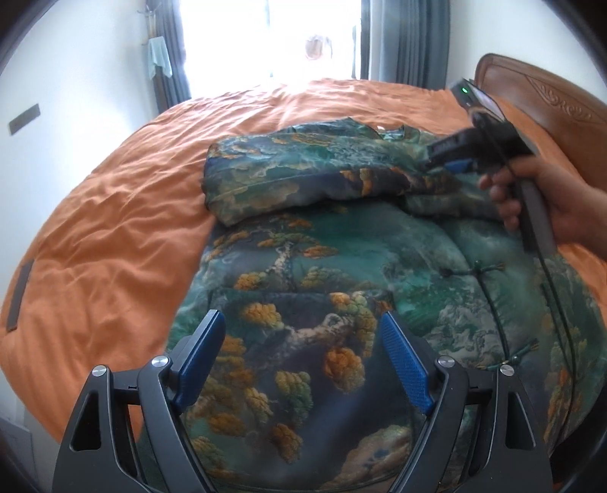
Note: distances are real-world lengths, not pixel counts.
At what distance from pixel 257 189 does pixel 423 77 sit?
8.774 ft

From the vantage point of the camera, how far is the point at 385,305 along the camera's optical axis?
6.94 inches

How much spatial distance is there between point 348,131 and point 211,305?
406 mm

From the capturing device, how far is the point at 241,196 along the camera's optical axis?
0.252 meters

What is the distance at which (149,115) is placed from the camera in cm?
171.1

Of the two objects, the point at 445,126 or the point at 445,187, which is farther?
the point at 445,126

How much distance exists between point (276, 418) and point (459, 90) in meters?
0.378

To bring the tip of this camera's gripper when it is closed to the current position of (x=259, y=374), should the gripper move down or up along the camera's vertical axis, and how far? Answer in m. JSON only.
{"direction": "down", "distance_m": 0.050}

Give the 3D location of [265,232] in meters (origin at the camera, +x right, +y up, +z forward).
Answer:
(-0.038, 0.021, 0.238)

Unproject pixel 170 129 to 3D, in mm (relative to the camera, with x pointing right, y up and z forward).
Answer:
(-434, 409, 605)

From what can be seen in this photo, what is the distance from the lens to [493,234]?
0.225m

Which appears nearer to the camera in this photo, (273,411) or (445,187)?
(273,411)

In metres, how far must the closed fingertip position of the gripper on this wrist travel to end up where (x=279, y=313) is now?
0.046

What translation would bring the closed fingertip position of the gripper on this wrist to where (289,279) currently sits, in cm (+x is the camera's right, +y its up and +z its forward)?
(-1.1, 1.3, 6.1)

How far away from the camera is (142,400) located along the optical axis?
0.049m

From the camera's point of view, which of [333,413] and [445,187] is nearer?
[333,413]

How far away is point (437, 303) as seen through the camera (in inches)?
6.92

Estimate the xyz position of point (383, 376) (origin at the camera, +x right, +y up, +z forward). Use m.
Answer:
(0.057, -0.087, 0.142)

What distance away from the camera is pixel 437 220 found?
10.03 inches

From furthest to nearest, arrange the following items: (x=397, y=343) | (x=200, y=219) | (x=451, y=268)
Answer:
1. (x=200, y=219)
2. (x=451, y=268)
3. (x=397, y=343)

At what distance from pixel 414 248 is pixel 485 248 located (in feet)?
0.321

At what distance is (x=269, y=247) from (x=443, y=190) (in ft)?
0.749

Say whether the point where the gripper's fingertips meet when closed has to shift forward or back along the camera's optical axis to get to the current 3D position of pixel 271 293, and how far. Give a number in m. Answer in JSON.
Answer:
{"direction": "forward", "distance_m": 0.052}

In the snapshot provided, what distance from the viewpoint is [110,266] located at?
0.765 ft

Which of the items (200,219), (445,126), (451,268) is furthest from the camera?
(445,126)

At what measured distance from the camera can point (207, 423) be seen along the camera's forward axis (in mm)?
124

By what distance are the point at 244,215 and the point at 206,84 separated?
282.9 cm
